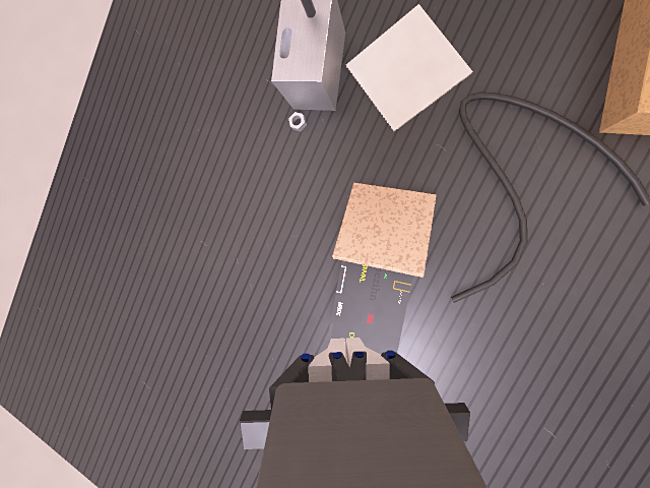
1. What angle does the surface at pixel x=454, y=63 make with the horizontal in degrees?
0
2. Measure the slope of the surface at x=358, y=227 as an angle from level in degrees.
27
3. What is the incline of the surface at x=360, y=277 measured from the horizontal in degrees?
0
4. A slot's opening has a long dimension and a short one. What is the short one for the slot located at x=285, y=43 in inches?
0.4
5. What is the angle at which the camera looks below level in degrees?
76
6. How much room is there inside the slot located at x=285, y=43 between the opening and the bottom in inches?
0.4
